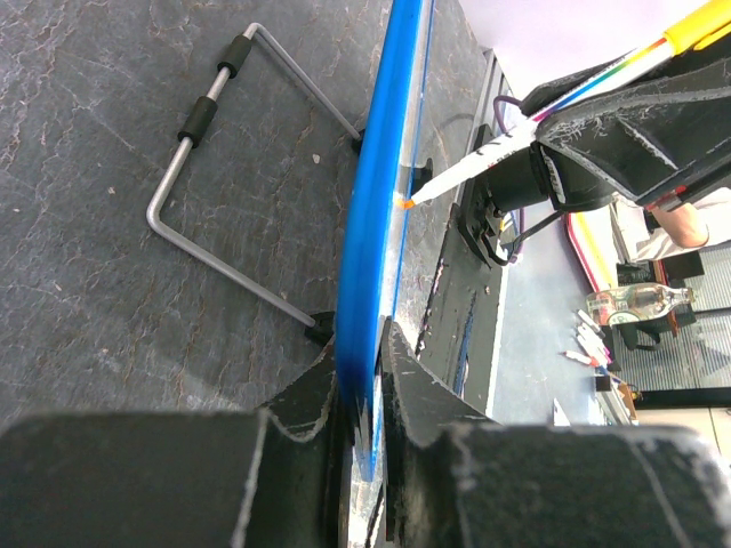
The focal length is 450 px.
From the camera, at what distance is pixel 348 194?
0.311 m

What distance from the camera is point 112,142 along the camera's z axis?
0.600 feet

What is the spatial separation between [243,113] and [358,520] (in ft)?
0.775

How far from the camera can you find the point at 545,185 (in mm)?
466

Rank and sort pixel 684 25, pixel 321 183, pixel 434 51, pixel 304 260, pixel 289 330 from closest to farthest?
pixel 684 25 < pixel 289 330 < pixel 304 260 < pixel 321 183 < pixel 434 51

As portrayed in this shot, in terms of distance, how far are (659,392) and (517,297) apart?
8.231 feet

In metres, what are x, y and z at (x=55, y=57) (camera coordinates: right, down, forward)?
(-0.123, -0.084, 0.172)

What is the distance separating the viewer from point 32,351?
147mm

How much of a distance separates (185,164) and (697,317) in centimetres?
304.9

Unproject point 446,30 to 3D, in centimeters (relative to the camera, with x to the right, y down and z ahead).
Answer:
(9.0, -30.2, 54.7)

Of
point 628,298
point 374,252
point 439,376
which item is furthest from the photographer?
point 628,298

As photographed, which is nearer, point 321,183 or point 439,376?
point 321,183

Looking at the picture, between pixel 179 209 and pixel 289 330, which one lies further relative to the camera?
pixel 289 330

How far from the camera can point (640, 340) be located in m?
2.695

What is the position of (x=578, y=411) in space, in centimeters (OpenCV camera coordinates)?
(31.0, 20.6, 67.0)

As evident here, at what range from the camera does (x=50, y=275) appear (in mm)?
156

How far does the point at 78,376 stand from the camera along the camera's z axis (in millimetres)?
156

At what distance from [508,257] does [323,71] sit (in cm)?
32.0

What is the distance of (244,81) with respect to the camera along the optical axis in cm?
25.1

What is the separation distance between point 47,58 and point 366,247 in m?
0.182

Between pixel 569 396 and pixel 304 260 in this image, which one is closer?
pixel 304 260

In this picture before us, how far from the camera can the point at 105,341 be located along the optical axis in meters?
0.166

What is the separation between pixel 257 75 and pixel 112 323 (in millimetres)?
166
